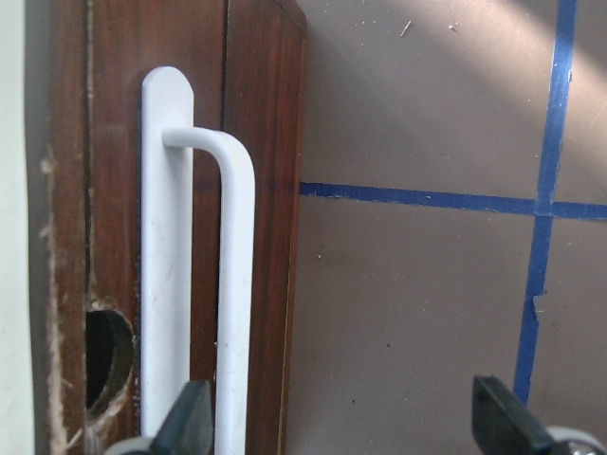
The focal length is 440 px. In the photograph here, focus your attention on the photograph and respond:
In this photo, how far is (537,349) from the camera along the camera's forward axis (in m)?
0.28

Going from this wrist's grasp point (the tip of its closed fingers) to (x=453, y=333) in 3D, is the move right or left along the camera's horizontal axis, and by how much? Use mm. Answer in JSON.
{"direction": "right", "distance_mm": 87}

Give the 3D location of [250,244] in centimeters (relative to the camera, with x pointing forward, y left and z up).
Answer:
(16.1, 2.0, -0.5)

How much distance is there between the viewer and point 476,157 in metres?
0.28

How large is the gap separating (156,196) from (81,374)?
63 mm

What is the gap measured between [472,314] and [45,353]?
246mm

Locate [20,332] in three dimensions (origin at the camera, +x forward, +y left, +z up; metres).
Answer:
(0.124, 0.081, -0.029)

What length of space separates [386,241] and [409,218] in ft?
0.07

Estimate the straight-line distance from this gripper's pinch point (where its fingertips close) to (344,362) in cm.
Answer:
16.6

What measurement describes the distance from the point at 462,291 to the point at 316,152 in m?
0.14

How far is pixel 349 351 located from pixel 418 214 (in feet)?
0.36

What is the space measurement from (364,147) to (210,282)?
151mm

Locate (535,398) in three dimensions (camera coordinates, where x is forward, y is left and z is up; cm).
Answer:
(28.1, -14.7, -10.8)

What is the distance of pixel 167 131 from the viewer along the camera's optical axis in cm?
15.6

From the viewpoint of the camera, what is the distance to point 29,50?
0.380 ft

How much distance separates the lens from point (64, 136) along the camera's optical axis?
0.406ft

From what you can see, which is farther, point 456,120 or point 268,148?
point 456,120

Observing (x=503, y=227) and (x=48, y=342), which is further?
(x=503, y=227)

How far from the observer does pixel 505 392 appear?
0.13 meters

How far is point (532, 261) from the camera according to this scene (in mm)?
274

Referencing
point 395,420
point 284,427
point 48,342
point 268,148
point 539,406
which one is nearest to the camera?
point 48,342

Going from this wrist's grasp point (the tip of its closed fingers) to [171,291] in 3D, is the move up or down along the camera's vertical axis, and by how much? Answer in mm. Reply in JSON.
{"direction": "up", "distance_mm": 34}

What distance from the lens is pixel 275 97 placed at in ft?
0.86

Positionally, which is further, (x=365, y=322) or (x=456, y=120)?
(x=365, y=322)

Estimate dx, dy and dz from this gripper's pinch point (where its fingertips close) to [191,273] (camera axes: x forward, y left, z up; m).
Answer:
(0.033, 0.062, 0.038)

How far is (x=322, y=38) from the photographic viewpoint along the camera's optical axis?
0.30 meters

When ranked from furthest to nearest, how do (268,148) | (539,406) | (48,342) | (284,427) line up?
(284,427) > (539,406) > (268,148) > (48,342)
